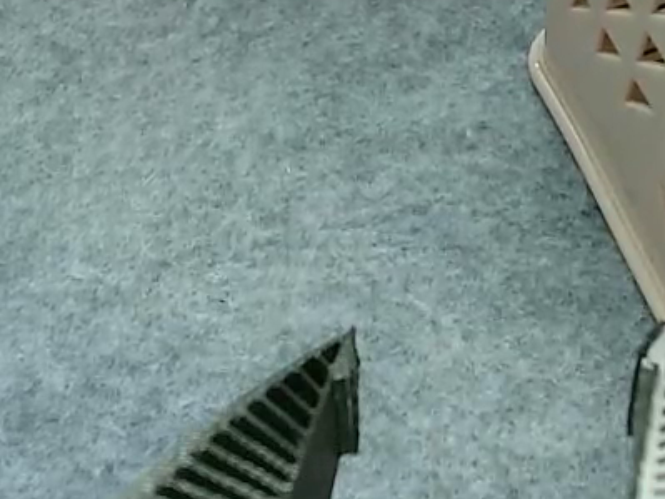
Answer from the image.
In camera coordinates, pixel 244,92 has a depth of 24.7 cm.
Pixel 205,483 lies at roughly 9.5 cm from the camera.
Along the camera's viewing axis, pixel 432,374 is 19.9 cm out.
The picture puts pixel 299,299 at a depth of 21.5 cm.
